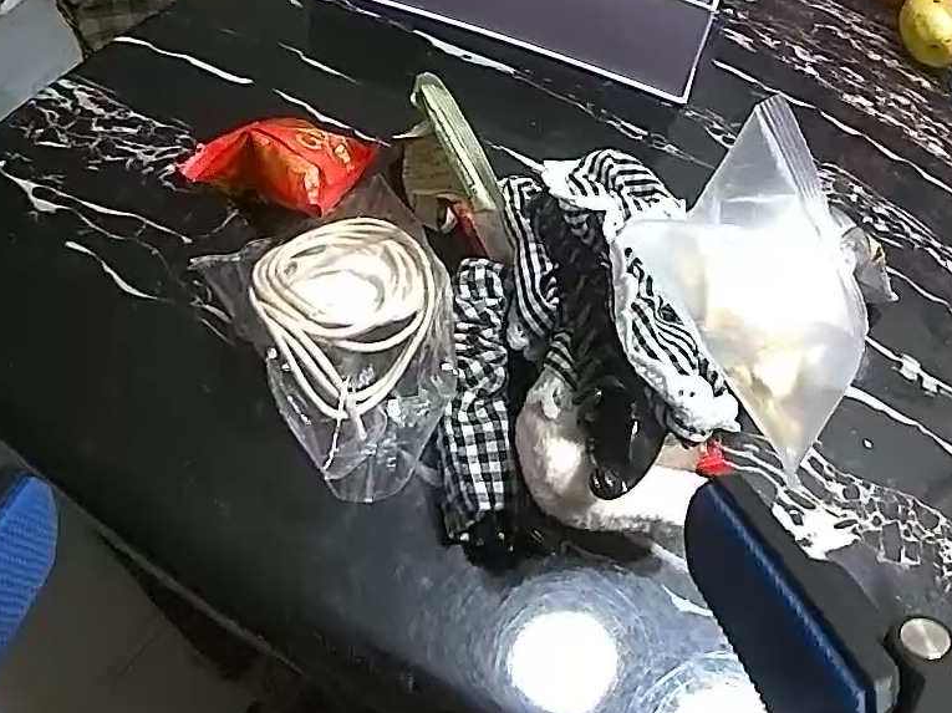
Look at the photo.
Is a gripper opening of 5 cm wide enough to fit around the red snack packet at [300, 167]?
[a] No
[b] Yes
b
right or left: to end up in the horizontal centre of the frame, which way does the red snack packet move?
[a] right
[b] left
a
